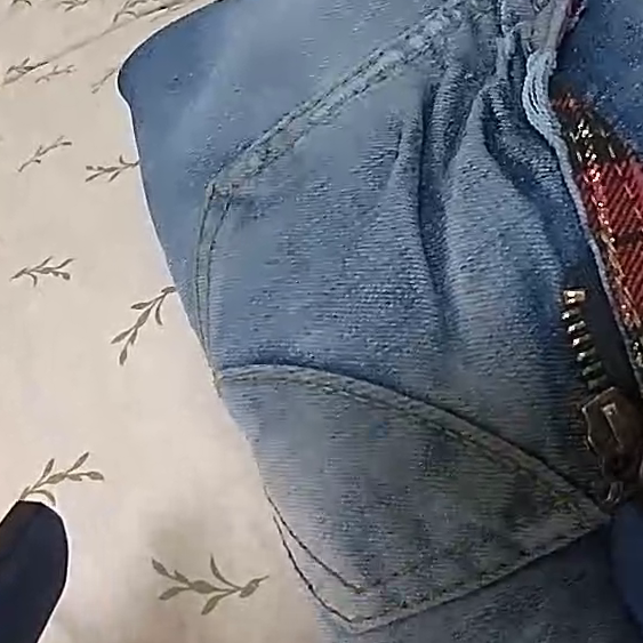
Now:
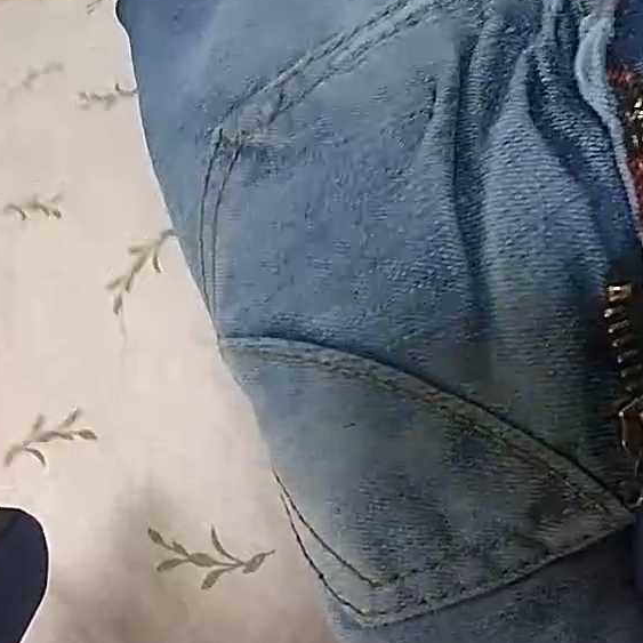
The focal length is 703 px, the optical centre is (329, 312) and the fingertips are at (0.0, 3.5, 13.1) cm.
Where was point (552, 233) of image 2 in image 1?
[508, 247]
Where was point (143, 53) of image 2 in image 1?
[143, 122]
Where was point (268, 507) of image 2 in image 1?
[262, 533]
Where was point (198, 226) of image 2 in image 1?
[194, 272]
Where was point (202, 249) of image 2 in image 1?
[198, 292]
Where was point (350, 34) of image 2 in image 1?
[327, 93]
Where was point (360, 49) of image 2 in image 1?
[336, 105]
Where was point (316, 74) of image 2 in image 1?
[298, 130]
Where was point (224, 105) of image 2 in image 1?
[216, 163]
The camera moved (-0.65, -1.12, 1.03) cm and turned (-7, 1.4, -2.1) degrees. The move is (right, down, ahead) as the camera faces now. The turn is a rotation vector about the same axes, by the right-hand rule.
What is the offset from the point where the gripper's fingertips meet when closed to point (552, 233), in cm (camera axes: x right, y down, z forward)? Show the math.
Match in image 1: (508, 247)
Lens distortion: small
With the camera's turn undone = (508, 247) rotated by (7, -1.4, 2.1) degrees = (497, 166)
Parallax in y = 166 − 233 = -67 px
Pixels from centre = 166 − 312 = -146 px
Depth = (focal length × move down − pixels from centre × move ahead) ÷ parallax = (703 × (-1.12) − (-146) × 1.03) ÷ (-67) = (-787.36 − (-150.38)) ÷ (-67) = -636.98 ÷ (-67) = 9.5 cm
Right of the camera = (x − centre x) × depth ÷ focal length = (552 − 329) × 9.5 ÷ 703 = 3.0 cm
Down from the camera = (y − centre y) × depth ÷ focal length = (233 − 312) × 9.5 ÷ 703 = -1.1 cm
Offset = (right, down, depth) − fingertips = (3.0, -1.1, 9.5) − (0.0, 3.5, 13.1) = (3.0, -4.6, -3.6) cm
If I closed now, would that point be between the fingertips? no
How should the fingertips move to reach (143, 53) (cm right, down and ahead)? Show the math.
Match in image 1: (143, 122)
Lens distortion: too large to triangulate
Depth ≈ 17.8 cm
Right of the camera ≈ -5.1 cm
Down from the camera ≈ -7.1 cm
Offset = (right, down, depth) − fingertips = (-5.1, -7.1, 17.8) − (0.0, 3.5, 13.1) = (-5.1, -10.6, 4.7) cm
If I closed now, would that point be between the fingertips? no
